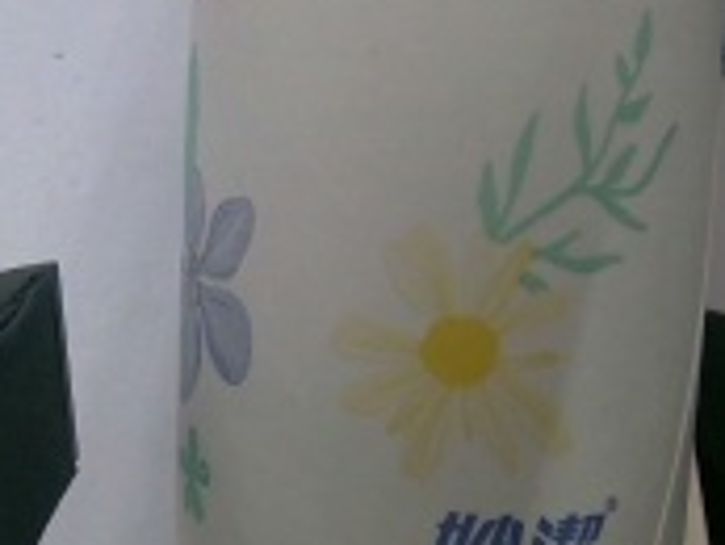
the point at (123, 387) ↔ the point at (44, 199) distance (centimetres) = 6.7
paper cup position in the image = (433, 324)
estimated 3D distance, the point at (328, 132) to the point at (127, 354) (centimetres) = 15.8
